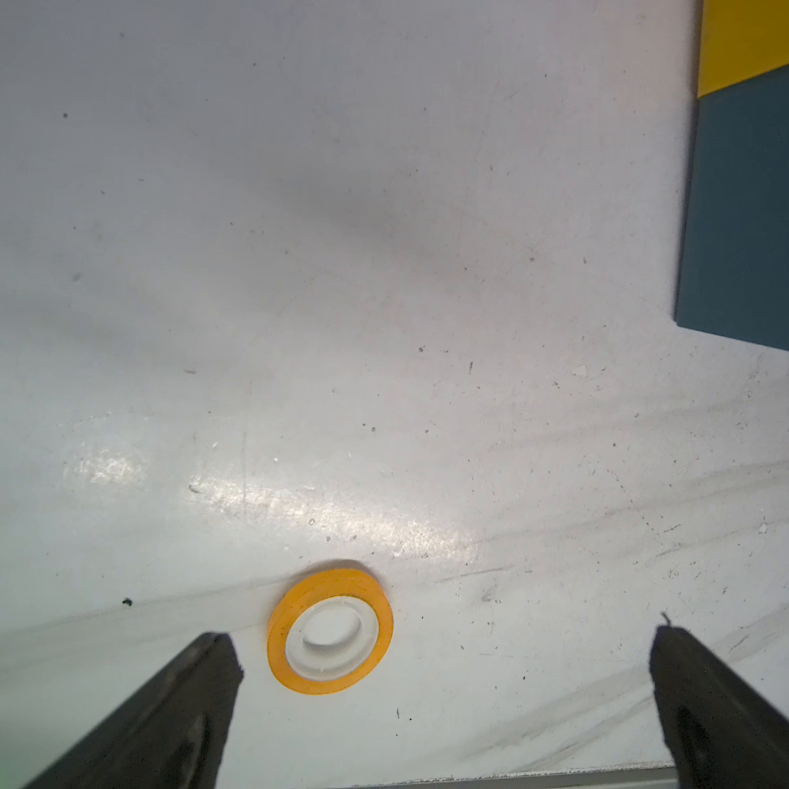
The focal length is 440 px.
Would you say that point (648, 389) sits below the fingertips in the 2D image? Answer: no
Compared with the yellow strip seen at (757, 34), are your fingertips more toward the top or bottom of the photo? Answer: bottom
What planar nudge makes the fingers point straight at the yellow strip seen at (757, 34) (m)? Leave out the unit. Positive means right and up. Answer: [0.125, 0.127]
